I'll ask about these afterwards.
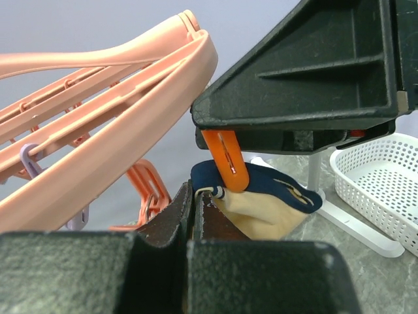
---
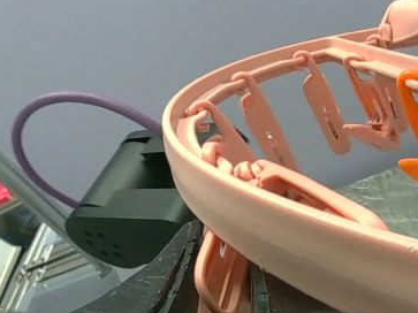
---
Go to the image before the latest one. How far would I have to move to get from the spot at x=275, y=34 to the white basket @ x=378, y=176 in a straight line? The distance separating the spot at x=275, y=34 and the white basket @ x=378, y=176 is roughly 64.8 centimetres.
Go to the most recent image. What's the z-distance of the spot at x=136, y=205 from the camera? From where the picture was taken, the spot at x=136, y=205 is about 29.4 centimetres away.
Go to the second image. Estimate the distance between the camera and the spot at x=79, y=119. The spot at x=79, y=119 appears at a camera distance of 73.6 centimetres.
